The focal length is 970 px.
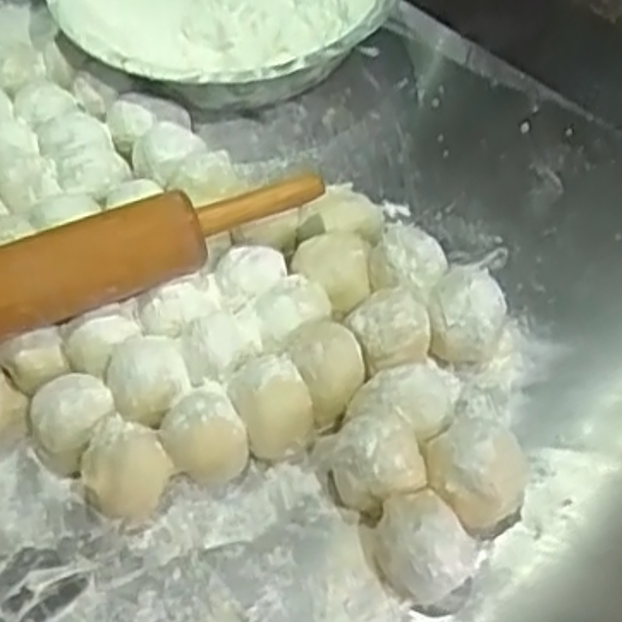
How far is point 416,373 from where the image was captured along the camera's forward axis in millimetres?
573

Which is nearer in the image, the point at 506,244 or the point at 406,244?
the point at 406,244

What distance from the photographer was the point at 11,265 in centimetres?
57.5

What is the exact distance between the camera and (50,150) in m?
0.70

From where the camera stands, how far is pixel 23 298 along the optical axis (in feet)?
1.89

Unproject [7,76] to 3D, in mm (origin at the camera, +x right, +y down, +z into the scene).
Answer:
(-233, -180, 739)

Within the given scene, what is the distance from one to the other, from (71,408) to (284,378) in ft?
0.42

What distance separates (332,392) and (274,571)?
0.370 ft

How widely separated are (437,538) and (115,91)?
0.41 m

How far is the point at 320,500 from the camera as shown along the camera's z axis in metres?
0.58

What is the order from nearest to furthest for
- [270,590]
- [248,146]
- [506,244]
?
[270,590] < [506,244] < [248,146]

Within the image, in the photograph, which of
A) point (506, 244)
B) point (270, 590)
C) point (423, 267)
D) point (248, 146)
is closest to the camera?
point (270, 590)

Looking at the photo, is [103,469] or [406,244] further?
[406,244]

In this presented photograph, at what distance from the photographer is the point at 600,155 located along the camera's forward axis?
77.9 centimetres

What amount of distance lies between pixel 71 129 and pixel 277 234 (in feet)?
0.58

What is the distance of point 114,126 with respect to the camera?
727 millimetres

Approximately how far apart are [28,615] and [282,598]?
14.4 centimetres

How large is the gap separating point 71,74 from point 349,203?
0.25 meters

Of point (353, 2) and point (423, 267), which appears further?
point (353, 2)

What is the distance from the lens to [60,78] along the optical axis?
0.75 meters

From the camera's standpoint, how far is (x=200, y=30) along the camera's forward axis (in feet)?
2.51

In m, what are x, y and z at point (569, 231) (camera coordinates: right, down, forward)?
(0.191, -0.059, 0.736)

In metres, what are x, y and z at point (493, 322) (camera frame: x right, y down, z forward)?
(0.113, 0.007, 0.611)
